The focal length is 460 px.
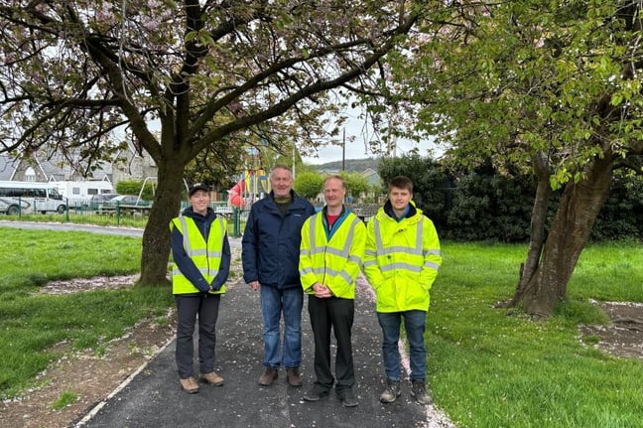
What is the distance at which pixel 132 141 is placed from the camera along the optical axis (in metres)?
11.3

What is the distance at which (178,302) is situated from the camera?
173 inches

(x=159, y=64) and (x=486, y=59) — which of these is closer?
(x=486, y=59)

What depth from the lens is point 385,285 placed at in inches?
161

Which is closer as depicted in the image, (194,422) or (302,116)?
(194,422)

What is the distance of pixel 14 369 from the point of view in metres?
4.60

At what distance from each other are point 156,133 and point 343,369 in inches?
761

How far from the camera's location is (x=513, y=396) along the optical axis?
3.99 meters

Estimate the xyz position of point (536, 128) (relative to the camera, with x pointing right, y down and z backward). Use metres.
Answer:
(2.36, -0.94, -5.07)

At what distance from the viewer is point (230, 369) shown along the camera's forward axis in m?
4.81

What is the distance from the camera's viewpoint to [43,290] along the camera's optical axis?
9.06 metres

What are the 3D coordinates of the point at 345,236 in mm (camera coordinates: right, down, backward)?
(215, 202, -4074)

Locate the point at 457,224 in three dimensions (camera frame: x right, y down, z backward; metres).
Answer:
(5.73, 0.46, -19.35)

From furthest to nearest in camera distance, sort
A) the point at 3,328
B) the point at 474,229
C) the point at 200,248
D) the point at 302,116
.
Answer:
1. the point at 474,229
2. the point at 302,116
3. the point at 3,328
4. the point at 200,248

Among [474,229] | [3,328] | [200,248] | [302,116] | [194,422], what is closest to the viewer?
[194,422]

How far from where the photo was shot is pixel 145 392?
4.20 m

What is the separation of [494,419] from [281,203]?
102 inches

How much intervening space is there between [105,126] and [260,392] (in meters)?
8.32

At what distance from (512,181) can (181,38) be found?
13985 millimetres

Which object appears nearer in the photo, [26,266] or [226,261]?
[226,261]

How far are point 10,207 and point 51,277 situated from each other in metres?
26.1

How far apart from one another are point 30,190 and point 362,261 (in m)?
39.3

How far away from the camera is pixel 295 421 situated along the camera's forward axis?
3.67 m
